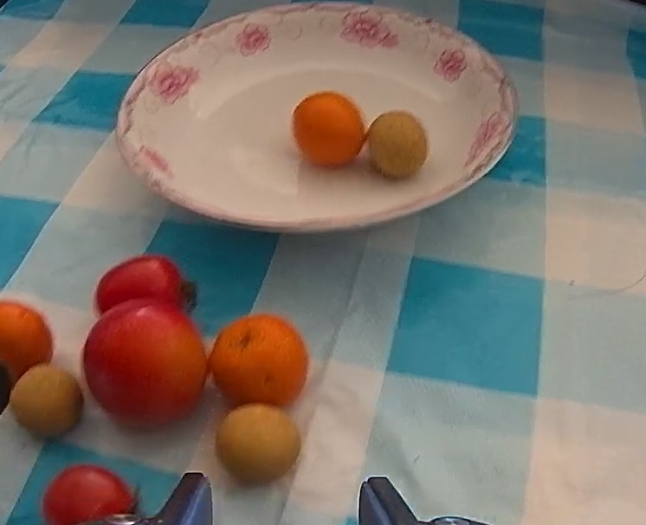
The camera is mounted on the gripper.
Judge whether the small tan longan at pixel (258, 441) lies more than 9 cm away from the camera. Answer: yes
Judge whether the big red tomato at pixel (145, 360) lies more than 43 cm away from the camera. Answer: no
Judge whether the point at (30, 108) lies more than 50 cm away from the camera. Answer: no
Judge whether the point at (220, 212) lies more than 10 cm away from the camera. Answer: yes
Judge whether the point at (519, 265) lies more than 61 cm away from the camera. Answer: no
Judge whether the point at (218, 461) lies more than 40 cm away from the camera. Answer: no
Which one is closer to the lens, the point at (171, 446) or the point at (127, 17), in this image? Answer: the point at (171, 446)
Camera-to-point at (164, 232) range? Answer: 27.8 cm
